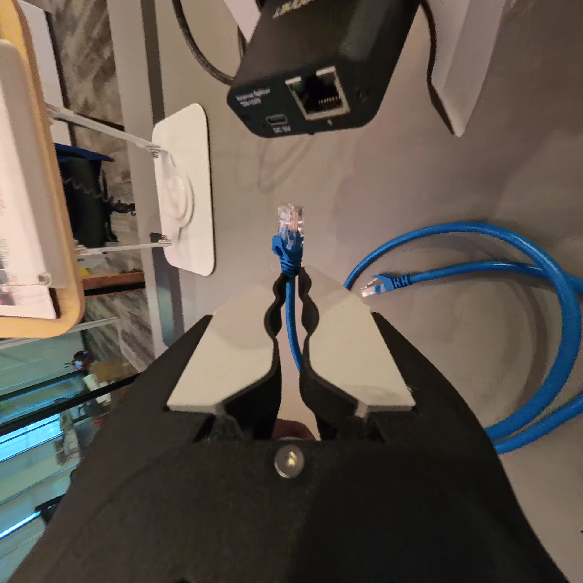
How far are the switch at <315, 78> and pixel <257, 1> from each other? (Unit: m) roughly 0.057 metres
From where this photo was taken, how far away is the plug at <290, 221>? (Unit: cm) roughly 11.7 centimetres
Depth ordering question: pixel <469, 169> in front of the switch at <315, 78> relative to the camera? no
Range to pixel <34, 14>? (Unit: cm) roughly 290.3 centimetres
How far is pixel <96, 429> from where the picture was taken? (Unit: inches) roughly 190.6 inches
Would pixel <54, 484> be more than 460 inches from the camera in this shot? no
